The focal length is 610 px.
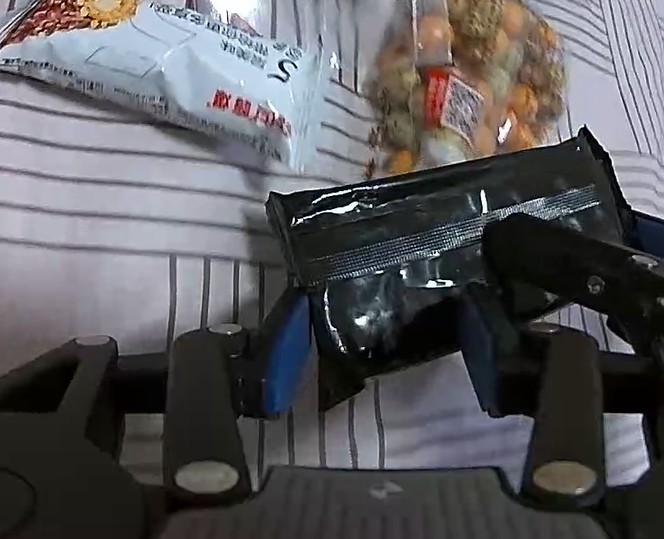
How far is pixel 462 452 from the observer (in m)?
0.217

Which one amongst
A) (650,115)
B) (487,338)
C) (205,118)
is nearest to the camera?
(487,338)

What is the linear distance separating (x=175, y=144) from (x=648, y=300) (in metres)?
0.137

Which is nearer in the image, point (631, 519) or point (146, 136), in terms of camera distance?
point (631, 519)

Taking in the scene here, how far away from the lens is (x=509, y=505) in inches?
2.27

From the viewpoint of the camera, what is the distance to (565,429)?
0.070m

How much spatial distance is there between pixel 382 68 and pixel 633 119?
19.3 cm

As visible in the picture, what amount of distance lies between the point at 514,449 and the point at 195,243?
5.84 inches

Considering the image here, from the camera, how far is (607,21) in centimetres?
33.6

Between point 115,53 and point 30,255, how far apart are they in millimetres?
59

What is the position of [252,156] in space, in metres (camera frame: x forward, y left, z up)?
(0.189, 0.025, 0.035)

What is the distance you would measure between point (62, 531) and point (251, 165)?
0.148m

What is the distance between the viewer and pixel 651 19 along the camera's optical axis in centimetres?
37.4

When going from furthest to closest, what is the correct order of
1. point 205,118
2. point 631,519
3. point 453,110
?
point 453,110, point 205,118, point 631,519

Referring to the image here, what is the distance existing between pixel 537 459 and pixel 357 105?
170 mm

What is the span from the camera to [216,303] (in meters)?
0.177

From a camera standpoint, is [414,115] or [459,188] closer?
[459,188]

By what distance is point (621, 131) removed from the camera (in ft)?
1.038

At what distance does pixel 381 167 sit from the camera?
0.215m

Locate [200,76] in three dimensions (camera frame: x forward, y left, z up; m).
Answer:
(0.156, 0.036, 0.051)

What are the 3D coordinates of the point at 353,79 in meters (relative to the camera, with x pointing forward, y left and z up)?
(0.214, -0.007, 0.069)

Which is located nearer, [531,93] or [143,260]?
[143,260]

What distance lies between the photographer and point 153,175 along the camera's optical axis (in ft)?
0.563
